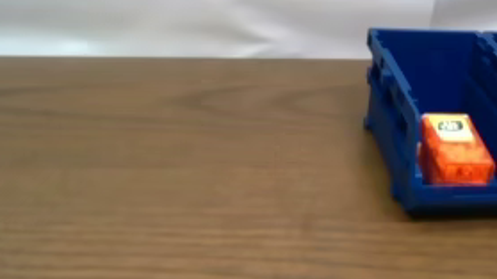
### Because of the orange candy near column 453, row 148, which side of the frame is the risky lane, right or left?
right

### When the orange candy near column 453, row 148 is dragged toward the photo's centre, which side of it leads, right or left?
left

